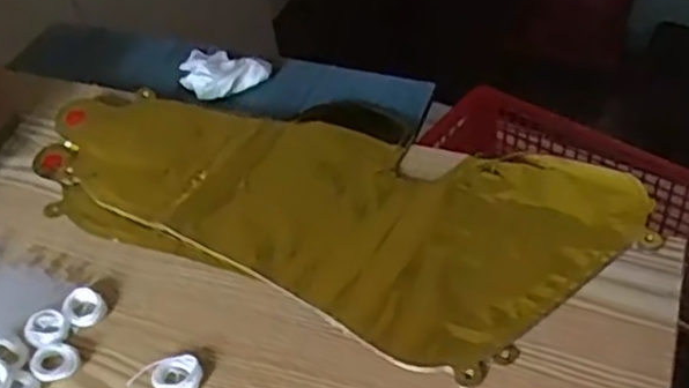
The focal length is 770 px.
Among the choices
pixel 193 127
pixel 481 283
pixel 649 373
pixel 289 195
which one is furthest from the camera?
pixel 193 127

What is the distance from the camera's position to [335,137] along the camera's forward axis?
60.7 centimetres

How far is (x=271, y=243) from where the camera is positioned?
0.531m

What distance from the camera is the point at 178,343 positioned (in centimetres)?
49.7

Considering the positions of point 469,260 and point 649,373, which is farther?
point 469,260

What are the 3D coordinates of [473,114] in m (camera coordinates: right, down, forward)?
(0.173, -0.106, 1.033)

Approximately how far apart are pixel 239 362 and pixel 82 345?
0.343 ft

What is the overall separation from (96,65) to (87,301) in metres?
0.294

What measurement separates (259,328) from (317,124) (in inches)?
7.64

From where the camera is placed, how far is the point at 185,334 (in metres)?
0.500

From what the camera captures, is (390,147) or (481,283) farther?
(390,147)

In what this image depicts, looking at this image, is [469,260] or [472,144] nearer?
[469,260]

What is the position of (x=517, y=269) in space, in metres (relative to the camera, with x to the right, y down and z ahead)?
(0.113, 0.049, 0.503)

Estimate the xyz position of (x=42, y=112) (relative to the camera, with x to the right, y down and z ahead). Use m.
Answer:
(-0.257, -0.069, 0.665)

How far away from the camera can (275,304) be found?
50.6cm

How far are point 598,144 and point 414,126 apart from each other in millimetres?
490

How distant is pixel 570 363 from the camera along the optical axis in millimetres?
458

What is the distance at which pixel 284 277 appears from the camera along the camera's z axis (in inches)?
20.31

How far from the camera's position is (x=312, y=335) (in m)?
0.488

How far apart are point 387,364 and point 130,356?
6.43 inches

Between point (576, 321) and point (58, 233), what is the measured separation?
367 mm

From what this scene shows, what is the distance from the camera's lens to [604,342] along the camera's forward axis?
0.464 meters

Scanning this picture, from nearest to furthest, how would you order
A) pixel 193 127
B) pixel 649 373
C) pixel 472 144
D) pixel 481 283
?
1. pixel 649 373
2. pixel 481 283
3. pixel 193 127
4. pixel 472 144
